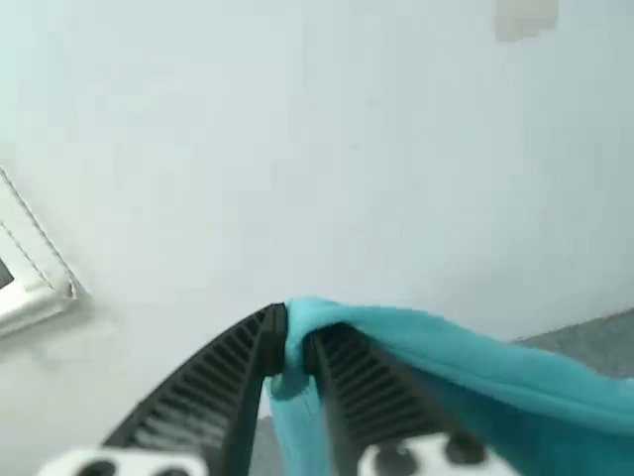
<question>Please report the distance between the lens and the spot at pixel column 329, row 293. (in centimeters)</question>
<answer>About 52.3cm from the camera.</answer>
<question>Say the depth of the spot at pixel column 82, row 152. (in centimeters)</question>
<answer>Roughly 46.8cm.</answer>
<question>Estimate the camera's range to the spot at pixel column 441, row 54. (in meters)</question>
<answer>0.426m.</answer>
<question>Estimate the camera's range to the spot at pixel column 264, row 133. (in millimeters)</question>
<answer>456mm or so.</answer>
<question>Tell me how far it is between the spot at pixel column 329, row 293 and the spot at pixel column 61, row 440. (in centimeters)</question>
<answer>approx 43.4cm</answer>
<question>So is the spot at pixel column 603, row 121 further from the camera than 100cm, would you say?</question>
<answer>no</answer>
